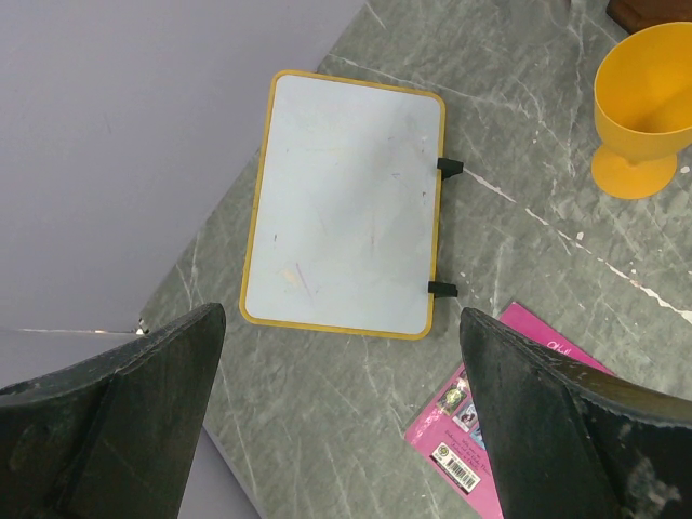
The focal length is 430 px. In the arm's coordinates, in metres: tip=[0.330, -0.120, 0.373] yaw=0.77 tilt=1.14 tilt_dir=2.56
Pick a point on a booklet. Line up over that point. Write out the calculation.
Booklet: at (446, 433)
Spot straight below the gripper: (494, 345)
Error right in the picture ≈ -0.057 m
Error up in the picture ≈ -0.095 m
Picture right, in the arm's axes = (cos(yaw), sin(yaw)) = (cos(0.77), sin(0.77)) = (0.718, 0.696)
Picture up, in the arm's axes = (-sin(yaw), cos(yaw)) = (-0.696, 0.718)
Move = error right × picture right + error up × picture up = -0.057 × (0.718, 0.696) + (-0.095) × (-0.696, 0.718) = (0.025, -0.108) m
New position = tip + move = (0.330, -0.120) + (0.025, -0.108) = (0.355, -0.228) m
Length of the move = √(0.025² + (-0.108)²) = 0.111 m
Already lined up (within 0.02 m)? 0.111 ≥ 0.02, so no
